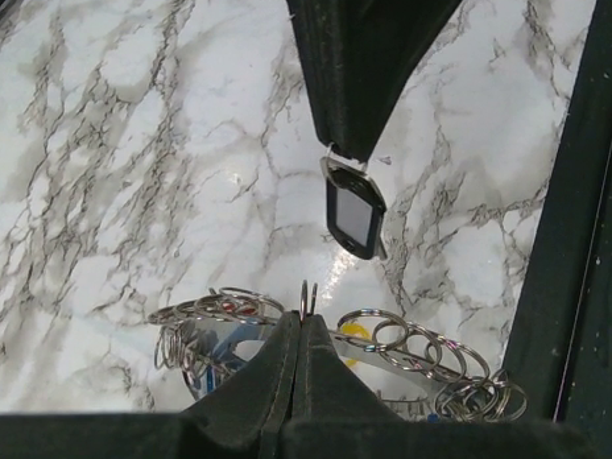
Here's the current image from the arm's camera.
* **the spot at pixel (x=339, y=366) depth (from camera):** 10.1 cm
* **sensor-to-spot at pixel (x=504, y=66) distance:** 38.9 cm
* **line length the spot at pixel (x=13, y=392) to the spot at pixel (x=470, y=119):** 34.7 cm
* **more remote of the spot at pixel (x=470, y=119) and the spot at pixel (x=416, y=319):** The spot at pixel (x=470, y=119)
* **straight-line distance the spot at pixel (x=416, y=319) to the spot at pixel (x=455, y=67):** 20.2 cm
